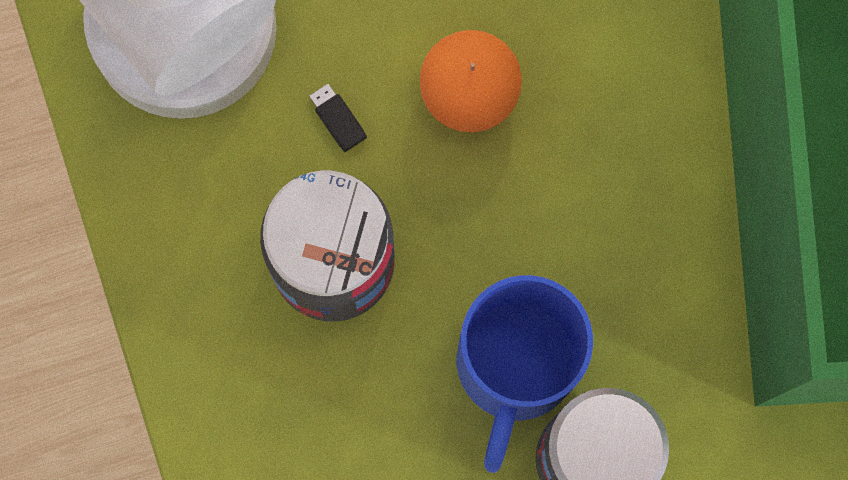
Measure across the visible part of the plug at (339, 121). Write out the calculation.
Real span ≈ 4.2 cm
Edge pixels: (319, 90), (355, 145)
Apparent span = √((355 - 319)² + (145 - 90)²) = 66 px
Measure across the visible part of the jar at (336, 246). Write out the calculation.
Real span ≈ 7.6 cm
Edge pixels: (261, 246), (393, 246)
Apparent span = 393 - 261 = 132 px
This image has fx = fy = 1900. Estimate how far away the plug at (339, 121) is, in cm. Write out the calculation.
Distance = focal length · real span / apparent span = 1900 · 4.2 / 66 = 120.9 cm
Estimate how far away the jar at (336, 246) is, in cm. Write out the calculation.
Distance = focal length · real span / apparent span = 1900 · 7.6 / 132 = 109.4 cm
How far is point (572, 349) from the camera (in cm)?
116.1
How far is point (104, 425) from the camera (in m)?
1.79
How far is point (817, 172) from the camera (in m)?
1.19
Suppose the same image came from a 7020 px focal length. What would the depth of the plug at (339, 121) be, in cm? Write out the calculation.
Distance = focal length · real span / apparent span = 7020 · 4.2 / 66 = 446.7 cm
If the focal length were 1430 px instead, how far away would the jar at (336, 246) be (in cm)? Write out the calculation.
Distance = focal length · real span / apparent span = 1430 · 7.6 / 132 = 82.3 cm
